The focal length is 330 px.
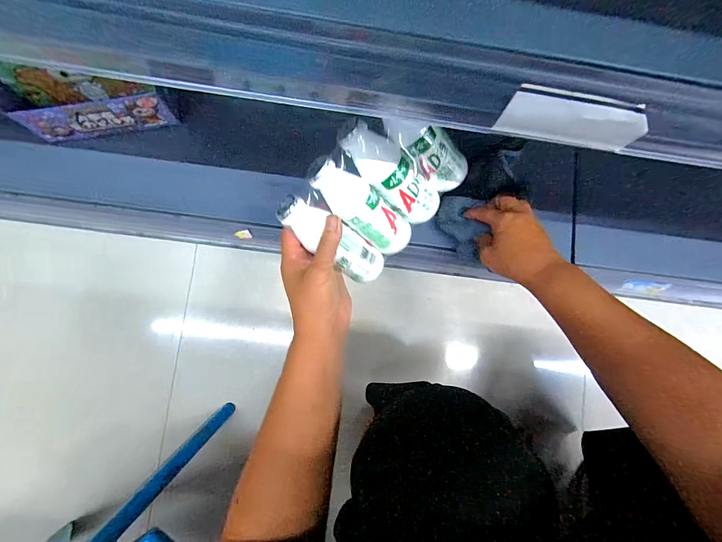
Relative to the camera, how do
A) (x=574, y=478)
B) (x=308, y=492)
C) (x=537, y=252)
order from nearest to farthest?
(x=308, y=492), (x=537, y=252), (x=574, y=478)

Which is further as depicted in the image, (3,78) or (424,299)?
(424,299)

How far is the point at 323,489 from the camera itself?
1.072ft

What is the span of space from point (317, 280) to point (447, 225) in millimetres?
245

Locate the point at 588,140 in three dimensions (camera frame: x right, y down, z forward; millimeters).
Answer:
(160, -91, 229)

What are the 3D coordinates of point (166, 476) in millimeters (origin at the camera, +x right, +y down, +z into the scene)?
(-268, 283, 451)

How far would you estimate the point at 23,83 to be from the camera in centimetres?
40.8

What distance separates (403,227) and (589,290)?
209 mm

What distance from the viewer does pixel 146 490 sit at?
420 millimetres

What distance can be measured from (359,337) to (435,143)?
0.41 m

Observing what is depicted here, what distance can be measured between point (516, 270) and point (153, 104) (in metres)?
0.51

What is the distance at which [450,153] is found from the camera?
370 millimetres

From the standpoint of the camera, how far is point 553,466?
24.49 inches

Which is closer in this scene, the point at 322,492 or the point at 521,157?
the point at 322,492

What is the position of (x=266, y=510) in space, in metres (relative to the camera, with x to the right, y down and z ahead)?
(-0.084, 0.213, 0.291)

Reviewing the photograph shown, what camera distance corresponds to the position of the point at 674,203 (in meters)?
0.58

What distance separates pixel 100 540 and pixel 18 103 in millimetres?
535

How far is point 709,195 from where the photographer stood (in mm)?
529

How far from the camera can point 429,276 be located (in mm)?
667

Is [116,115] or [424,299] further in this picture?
[424,299]

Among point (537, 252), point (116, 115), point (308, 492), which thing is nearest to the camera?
point (308, 492)

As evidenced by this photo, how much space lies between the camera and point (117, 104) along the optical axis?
0.42m

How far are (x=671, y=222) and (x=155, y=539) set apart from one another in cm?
90.5
